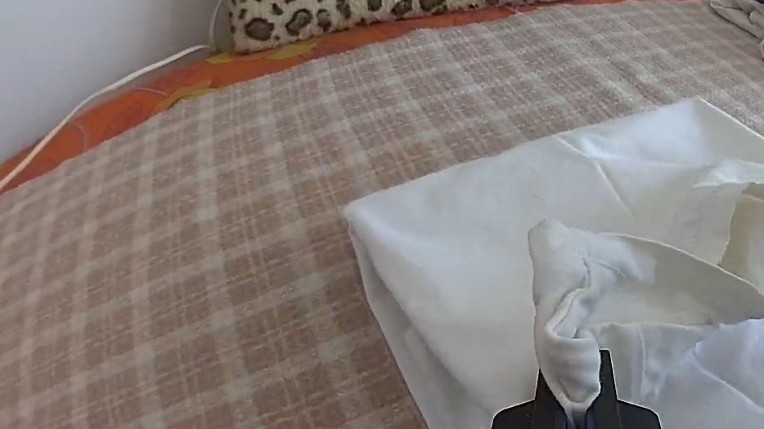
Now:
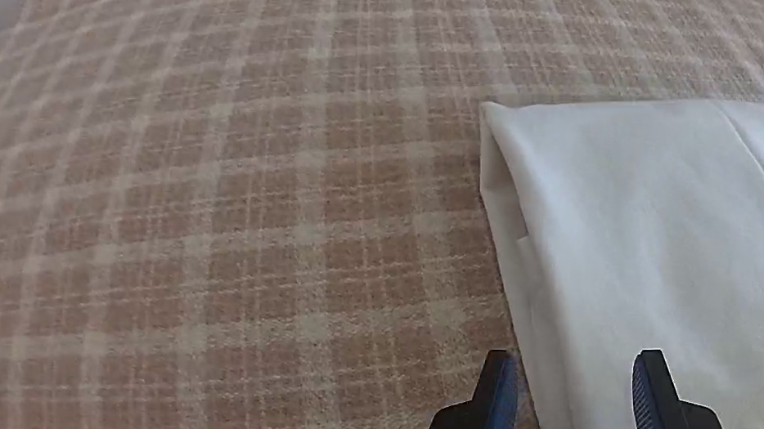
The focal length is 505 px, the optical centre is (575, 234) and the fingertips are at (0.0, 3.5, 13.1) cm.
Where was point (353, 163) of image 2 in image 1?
[258, 313]
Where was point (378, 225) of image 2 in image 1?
[291, 364]
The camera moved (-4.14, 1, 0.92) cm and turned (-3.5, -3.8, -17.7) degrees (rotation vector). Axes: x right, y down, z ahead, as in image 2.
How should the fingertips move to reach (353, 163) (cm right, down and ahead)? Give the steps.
Match in image 1: (258, 313)
Lens distortion: too large to triangulate
Depth by eye ≈ 20.1 cm
Right of the camera ≈ -9.6 cm
Down from the camera ≈ -3.1 cm
From the fingertips = (right, down, depth) − fingertips = (-9.6, -3.1, 20.1) − (0.0, 3.5, 13.1) = (-9.6, -6.6, 7.0) cm
If I closed now, would that point be between the fingertips? no
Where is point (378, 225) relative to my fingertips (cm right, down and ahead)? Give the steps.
Match in image 1: (291, 364)
Lens distortion: too large to triangulate
Depth by eye ≈ 18.8 cm
Right of the camera ≈ -7.8 cm
Down from the camera ≈ -0.4 cm
From the fingertips = (right, down, depth) − fingertips = (-7.8, -0.4, 18.8) − (0.0, 3.5, 13.1) = (-7.8, -3.9, 5.7) cm
If I closed now, would that point be between the fingertips? no
